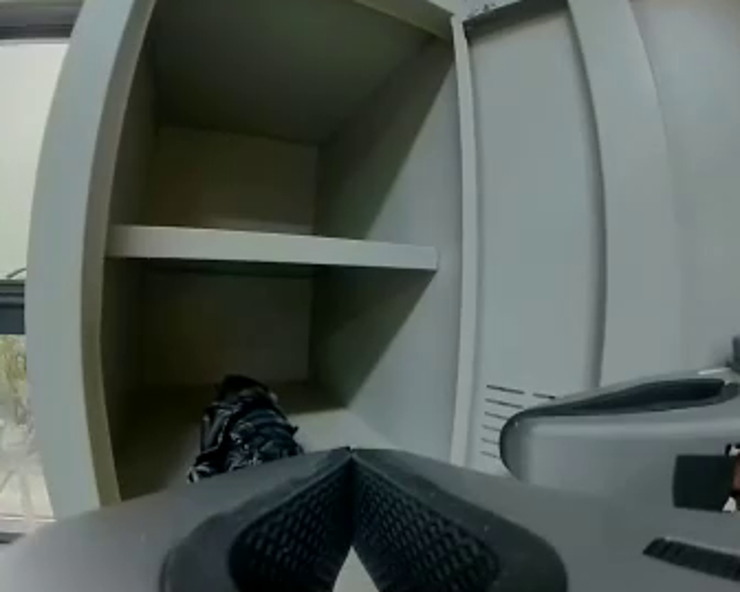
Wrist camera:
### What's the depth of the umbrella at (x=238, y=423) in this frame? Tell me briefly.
In this image, the depth of the umbrella at (x=238, y=423) is roughly 24.3 cm.

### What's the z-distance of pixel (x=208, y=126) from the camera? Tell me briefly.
From the viewpoint of this photo, pixel (x=208, y=126) is 48.1 cm away.

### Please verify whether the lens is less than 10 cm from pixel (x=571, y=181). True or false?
False

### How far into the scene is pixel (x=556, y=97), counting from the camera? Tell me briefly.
Pixel (x=556, y=97) lies at roughly 20.8 cm from the camera.

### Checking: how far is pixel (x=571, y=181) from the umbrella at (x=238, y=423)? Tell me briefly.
Pixel (x=571, y=181) and the umbrella at (x=238, y=423) sit about 30.6 cm from each other.

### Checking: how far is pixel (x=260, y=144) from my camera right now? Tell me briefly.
The range from the camera to pixel (x=260, y=144) is 54.4 cm.

